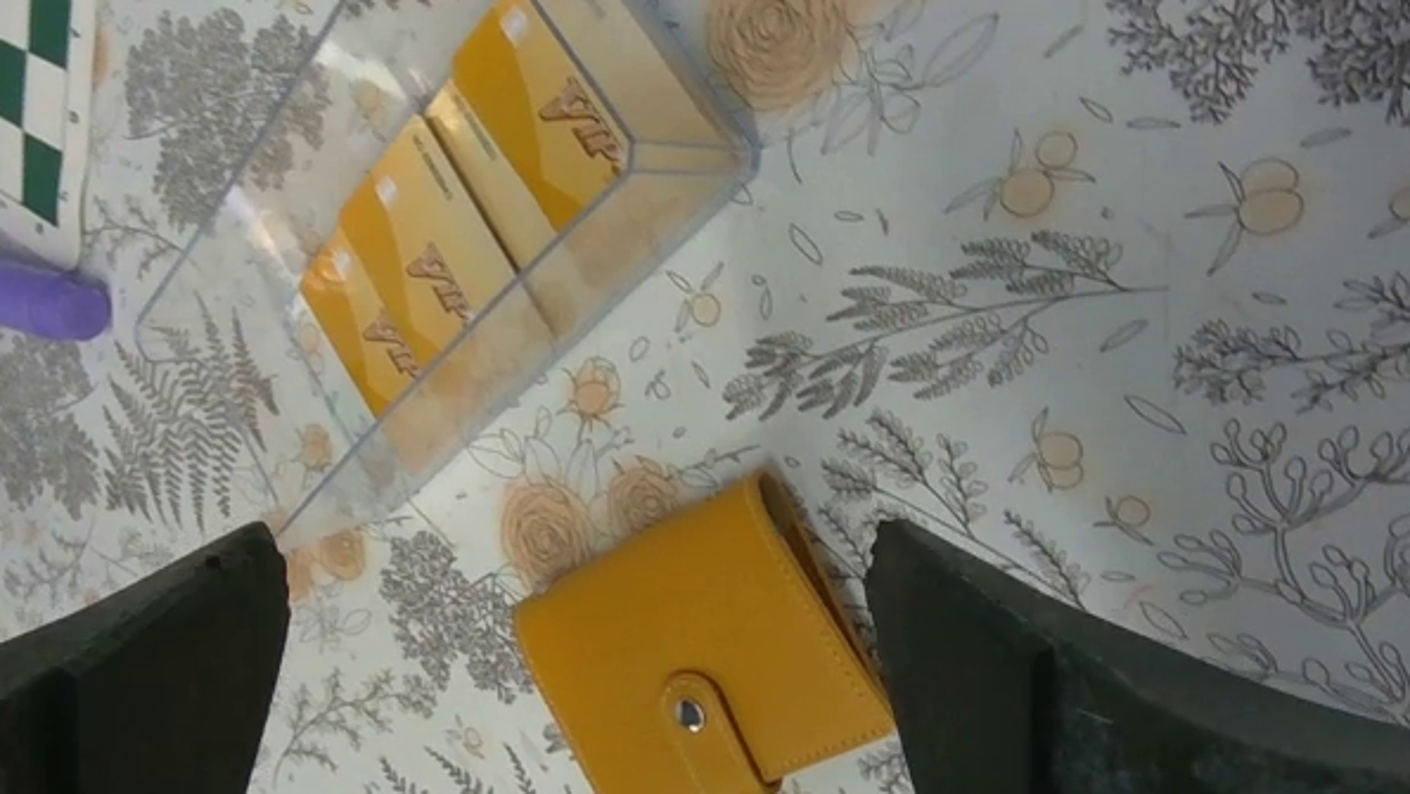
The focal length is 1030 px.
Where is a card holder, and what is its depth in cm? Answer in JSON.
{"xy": [702, 674], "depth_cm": 28.9}
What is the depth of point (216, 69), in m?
0.399
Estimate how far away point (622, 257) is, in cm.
29.3
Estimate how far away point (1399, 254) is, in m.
0.195
